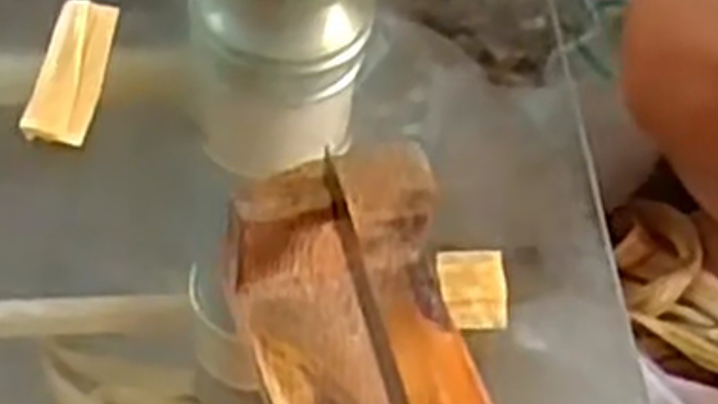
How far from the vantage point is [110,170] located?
2.960 feet

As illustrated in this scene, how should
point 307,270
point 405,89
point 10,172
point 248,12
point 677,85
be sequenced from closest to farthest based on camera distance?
1. point 307,270
2. point 248,12
3. point 677,85
4. point 405,89
5. point 10,172

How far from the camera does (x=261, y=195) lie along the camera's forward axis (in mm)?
366

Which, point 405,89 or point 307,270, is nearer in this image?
point 307,270

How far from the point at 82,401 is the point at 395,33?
1.066 ft

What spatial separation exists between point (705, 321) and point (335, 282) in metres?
0.541

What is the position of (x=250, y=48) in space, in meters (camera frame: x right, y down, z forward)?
(-0.045, -0.063, 0.520)

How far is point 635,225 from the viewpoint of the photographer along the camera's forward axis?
0.900 meters

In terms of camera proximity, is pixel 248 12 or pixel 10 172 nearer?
pixel 248 12

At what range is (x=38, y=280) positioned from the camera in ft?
2.991

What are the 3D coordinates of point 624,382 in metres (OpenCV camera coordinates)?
(0.084, 0.057, 0.412)

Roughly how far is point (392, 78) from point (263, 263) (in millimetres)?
430

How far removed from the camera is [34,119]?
43.2 centimetres

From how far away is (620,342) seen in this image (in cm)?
41.9

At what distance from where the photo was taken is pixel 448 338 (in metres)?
0.392

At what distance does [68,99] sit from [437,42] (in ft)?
1.311

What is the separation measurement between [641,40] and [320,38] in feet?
0.487

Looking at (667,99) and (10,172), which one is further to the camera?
(10,172)

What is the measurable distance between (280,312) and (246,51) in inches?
6.56

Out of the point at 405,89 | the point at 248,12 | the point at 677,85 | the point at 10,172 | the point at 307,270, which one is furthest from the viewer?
the point at 10,172

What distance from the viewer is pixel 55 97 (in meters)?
0.441

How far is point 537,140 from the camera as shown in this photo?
31.33 inches

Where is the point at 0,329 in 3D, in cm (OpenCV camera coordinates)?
(-23.4, 8.3, 81.8)
